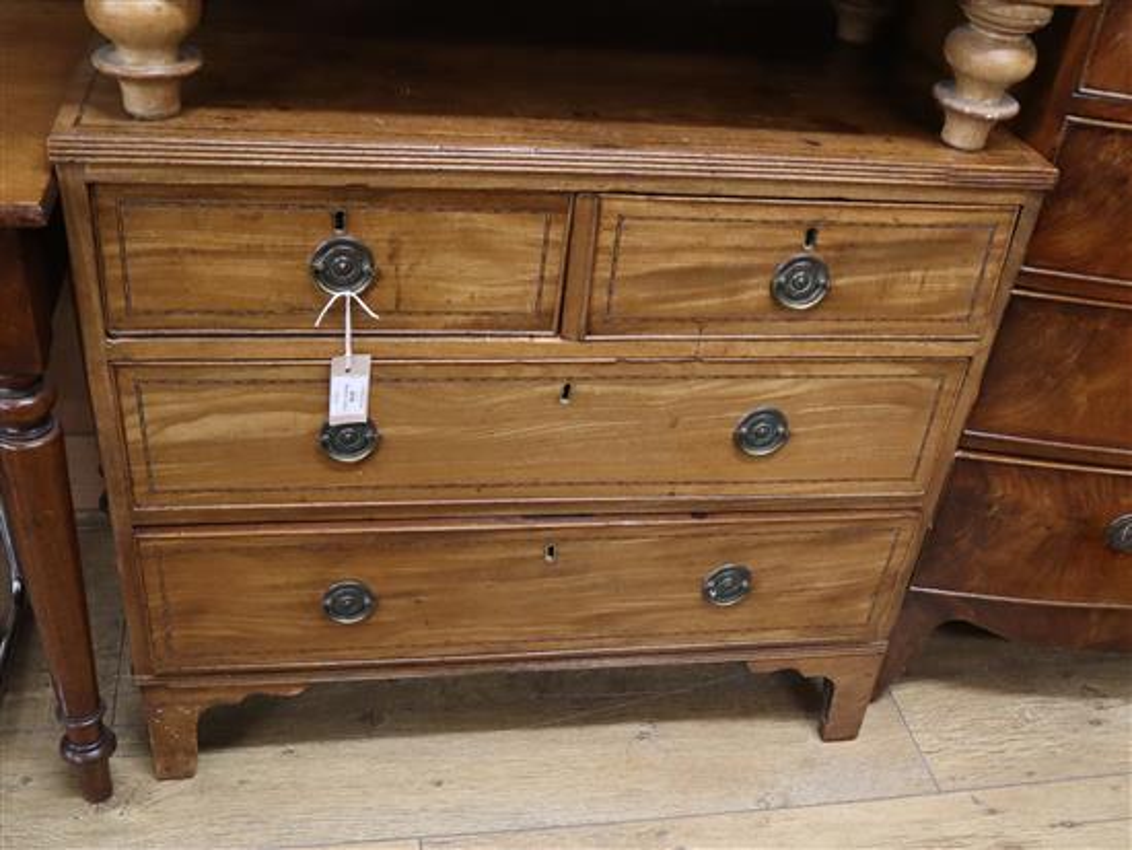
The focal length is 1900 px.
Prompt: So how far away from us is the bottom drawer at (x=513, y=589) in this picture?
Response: 1.96 meters.

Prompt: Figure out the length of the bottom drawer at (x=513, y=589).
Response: 0.78 meters.

